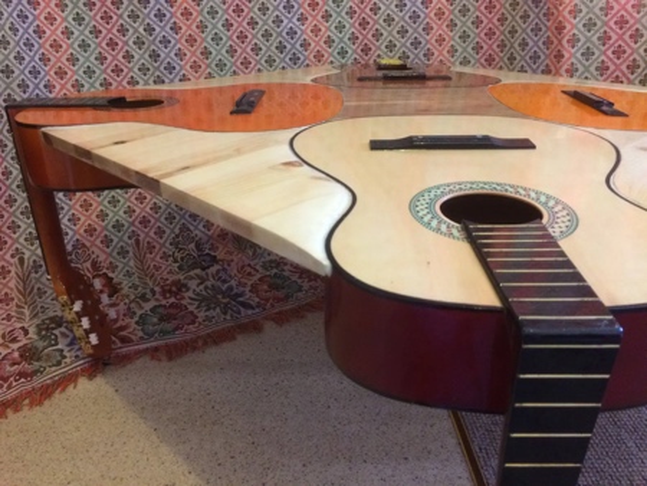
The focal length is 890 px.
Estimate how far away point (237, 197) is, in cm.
81.6
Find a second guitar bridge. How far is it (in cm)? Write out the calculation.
Pixel: (450, 143)
Edges: (368, 144), (532, 143)
Span in pixels = sqrt((532 - 368)^2 + (144 - 143)^2) = 164 px
True span: about 17.3 cm
Depth = focal length * true span / span in pixels = 890 * 17.3 / 164 = 93.9 cm
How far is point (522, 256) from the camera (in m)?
0.689
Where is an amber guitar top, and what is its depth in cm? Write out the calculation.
Pixel: (203, 107)
Edges: (16, 118), (341, 104)
Span in pixels = sqrt((341 - 16)^2 + (118 - 104)^2) = 325 px
True span: about 41.7 cm
Depth = focal length * true span / span in pixels = 890 * 41.7 / 325 = 114.2 cm
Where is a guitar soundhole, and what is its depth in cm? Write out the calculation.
Pixel: (489, 209)
Edges: (439, 207), (542, 214)
Span in pixels = sqrt((542 - 439)^2 + (214 - 207)^2) = 103 px
True span: about 9.5 cm
Depth = focal length * true span / span in pixels = 890 * 9.5 / 103 = 82.1 cm
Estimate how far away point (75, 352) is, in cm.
143.8
